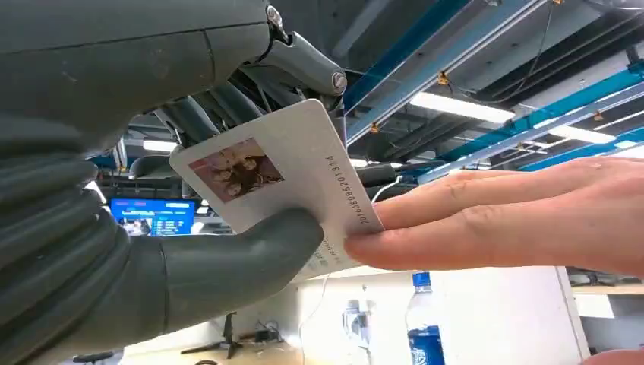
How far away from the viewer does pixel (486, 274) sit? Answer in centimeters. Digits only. 34.5
